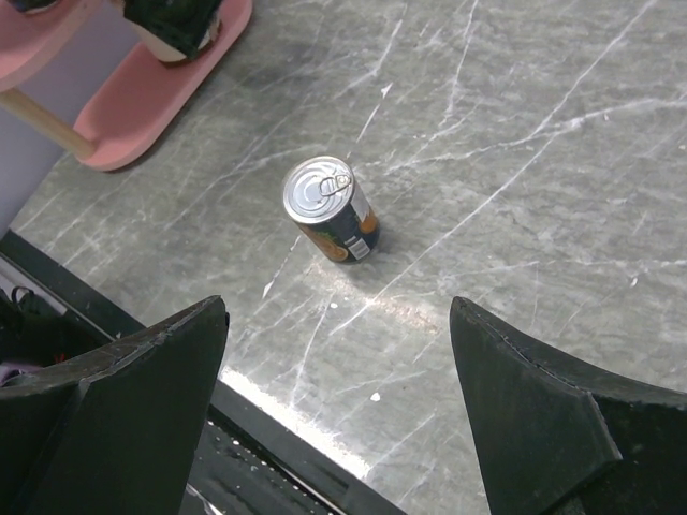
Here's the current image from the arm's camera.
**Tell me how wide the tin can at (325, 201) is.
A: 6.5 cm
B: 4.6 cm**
A

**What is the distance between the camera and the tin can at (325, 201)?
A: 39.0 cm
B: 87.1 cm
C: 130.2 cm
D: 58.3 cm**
A

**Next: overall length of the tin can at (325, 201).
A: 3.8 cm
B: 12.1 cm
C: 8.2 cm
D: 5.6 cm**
B

